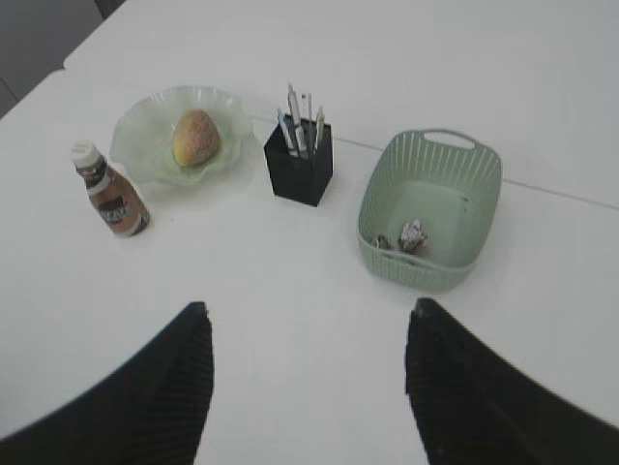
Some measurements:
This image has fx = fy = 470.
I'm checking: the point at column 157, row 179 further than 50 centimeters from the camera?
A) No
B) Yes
B)
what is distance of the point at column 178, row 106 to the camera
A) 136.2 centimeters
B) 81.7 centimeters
B)
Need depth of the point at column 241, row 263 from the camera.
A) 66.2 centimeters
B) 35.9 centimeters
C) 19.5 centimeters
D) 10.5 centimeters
A)
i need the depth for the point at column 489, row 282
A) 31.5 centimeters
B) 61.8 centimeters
B)
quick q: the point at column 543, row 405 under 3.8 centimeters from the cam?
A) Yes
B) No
B)
